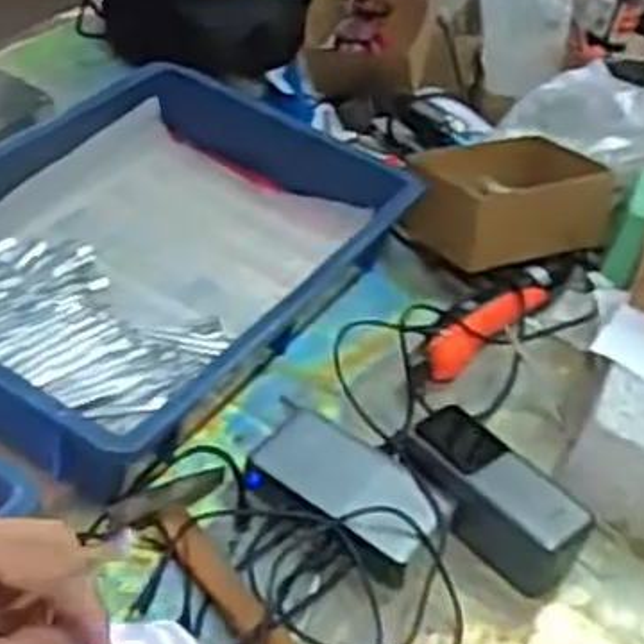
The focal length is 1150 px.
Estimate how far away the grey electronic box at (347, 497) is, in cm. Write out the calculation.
Edges: (269, 434), (420, 548)
Real span across the view ≈ 12.8 cm
Span in the image = √((420 − 269)² + (548 − 434)²) = 189 px
Depth = focal length × real span / span in the image = 1150 × 12.8 / 189 = 77.9 cm
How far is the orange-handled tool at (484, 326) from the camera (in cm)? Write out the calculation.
Edges: (428, 380), (541, 286)
Real span across the view ≈ 12.1 cm
Span in the image = √((541 − 428)² + (380 − 286)²) = 147 px
Depth = focal length × real span / span in the image = 1150 × 12.1 / 147 = 94.7 cm
